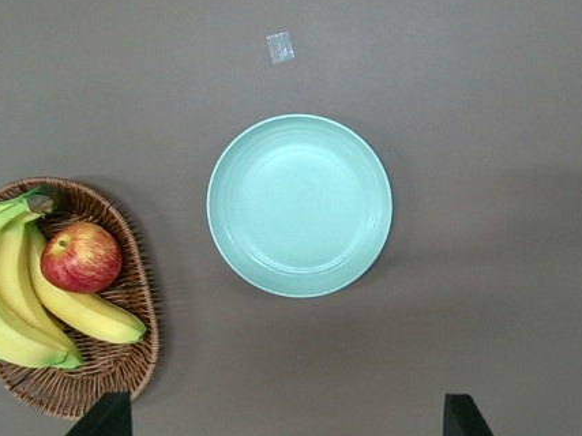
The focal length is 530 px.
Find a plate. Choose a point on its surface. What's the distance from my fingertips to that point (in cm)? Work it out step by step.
Where the fingertips would meet: pixel (290, 404), depth ≈ 16.4 cm
Plate: pixel (299, 192), depth ≈ 58.1 cm
Forward = object depth - fingertip depth = 58.1 - 16.4 = 41.7 cm
Right of the fingertips ≈ -1.6 cm
Down from the fingertips ≈ -7.5 cm
Total distance = √(forward² + right² + down²) = √(41.7² + (-1.6)² + (-7.5)²) = 42.4 cm
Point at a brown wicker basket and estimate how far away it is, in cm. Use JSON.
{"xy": [115, 368], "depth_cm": 61.7}
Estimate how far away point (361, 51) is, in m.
0.562
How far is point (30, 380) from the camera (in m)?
0.617
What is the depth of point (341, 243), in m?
0.585
